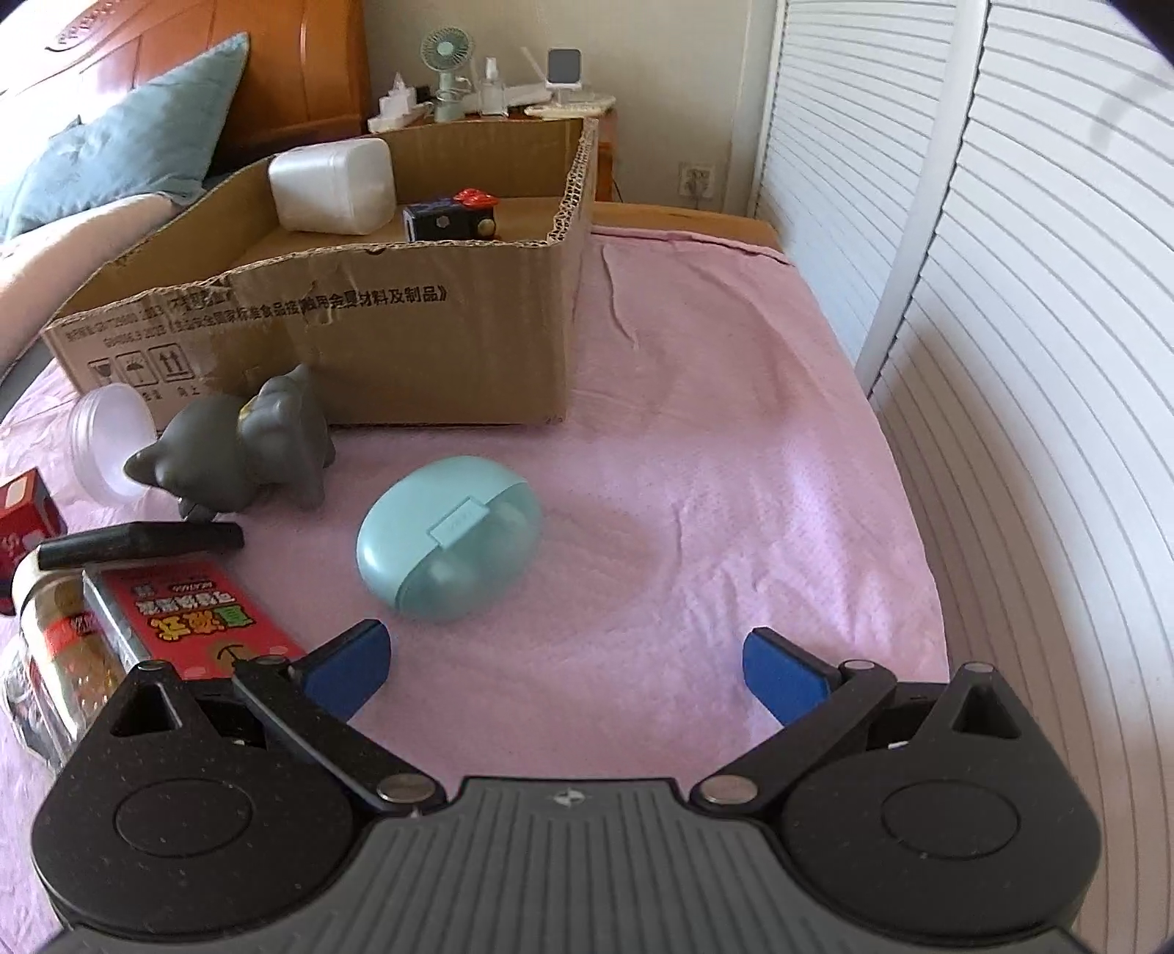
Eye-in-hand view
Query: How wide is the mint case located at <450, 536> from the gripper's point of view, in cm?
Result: 5.5 cm.
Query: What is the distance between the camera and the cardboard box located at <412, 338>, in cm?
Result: 17.0 cm.
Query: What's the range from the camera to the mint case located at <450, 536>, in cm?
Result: 15.2 cm.
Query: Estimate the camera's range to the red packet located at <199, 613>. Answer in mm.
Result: 132 mm.
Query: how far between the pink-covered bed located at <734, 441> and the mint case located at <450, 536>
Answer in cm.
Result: 11.5 cm.
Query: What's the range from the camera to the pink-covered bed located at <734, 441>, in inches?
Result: 8.0 in.
